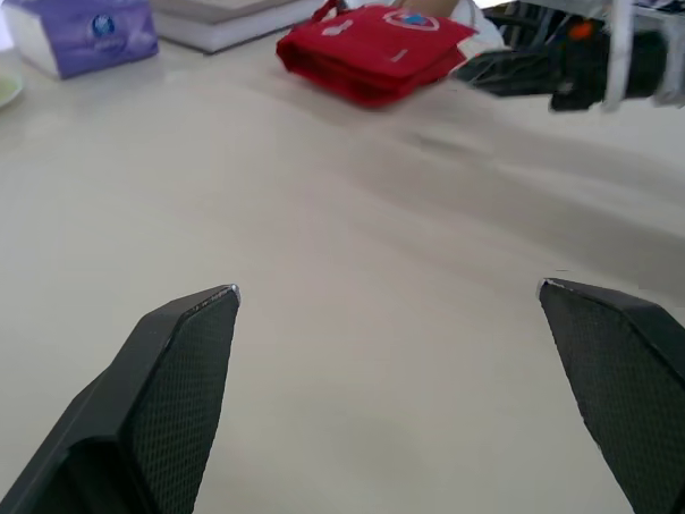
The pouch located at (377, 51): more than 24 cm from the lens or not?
Yes

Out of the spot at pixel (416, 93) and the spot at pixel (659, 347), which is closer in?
The spot at pixel (659, 347)

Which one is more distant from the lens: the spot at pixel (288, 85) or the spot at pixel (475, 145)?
The spot at pixel (288, 85)

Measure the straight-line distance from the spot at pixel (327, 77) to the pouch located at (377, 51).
5.8 cm

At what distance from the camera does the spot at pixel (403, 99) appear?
47.1 cm

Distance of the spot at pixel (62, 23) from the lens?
44.5 cm

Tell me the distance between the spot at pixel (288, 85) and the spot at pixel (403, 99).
12.5 cm

